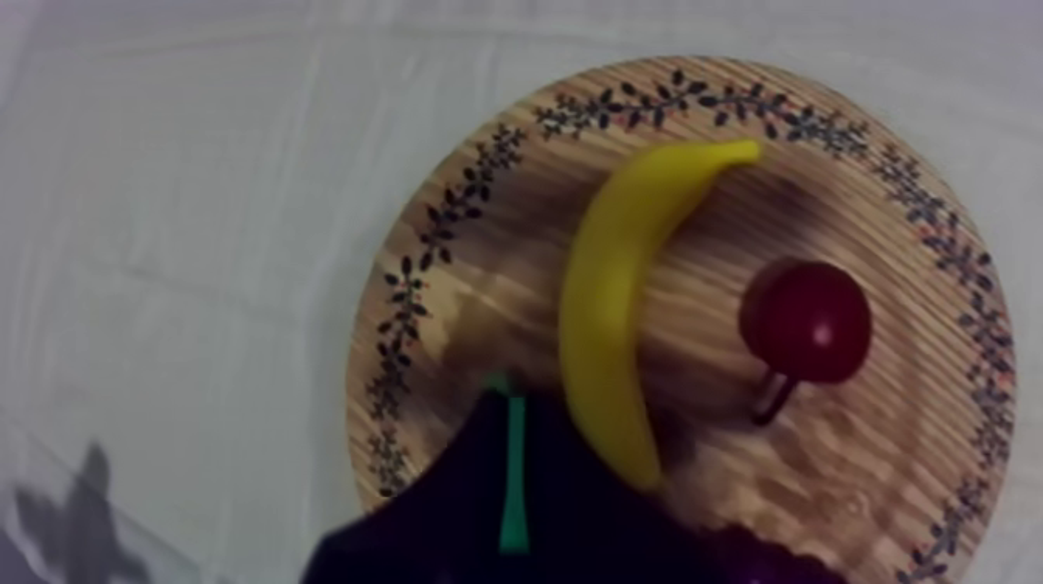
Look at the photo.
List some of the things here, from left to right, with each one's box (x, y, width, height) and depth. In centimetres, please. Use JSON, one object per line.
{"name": "round wooden plate", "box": [346, 57, 669, 527], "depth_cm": 22.0}
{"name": "yellow banana", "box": [559, 140, 202, 352], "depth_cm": 22.7}
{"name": "red cherry", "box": [739, 259, 133, 167], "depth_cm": 20.0}

